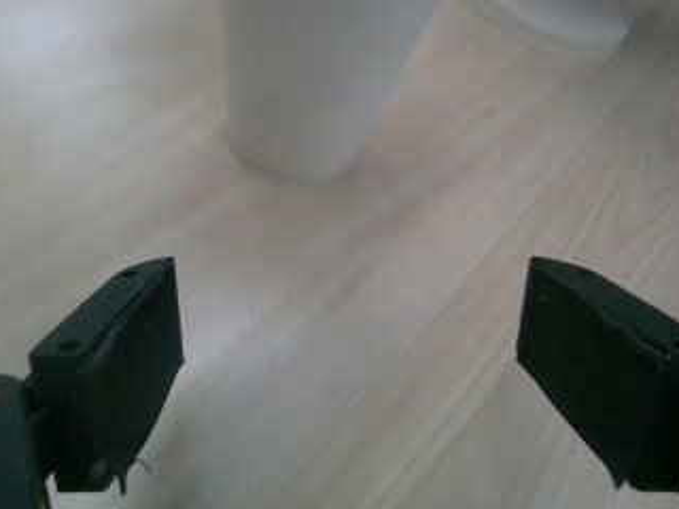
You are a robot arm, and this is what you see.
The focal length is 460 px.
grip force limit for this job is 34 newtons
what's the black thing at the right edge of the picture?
a gripper finger
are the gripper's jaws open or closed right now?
they're open, with a wide gap between them.
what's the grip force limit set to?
it's set to 34 newtons.
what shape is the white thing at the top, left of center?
round and tapered, narrower at the bottom
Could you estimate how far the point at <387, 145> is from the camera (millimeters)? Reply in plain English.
The camera is 204 mm from the point at <387, 145>.
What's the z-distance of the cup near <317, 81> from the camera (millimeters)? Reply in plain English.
141 mm, roughly.
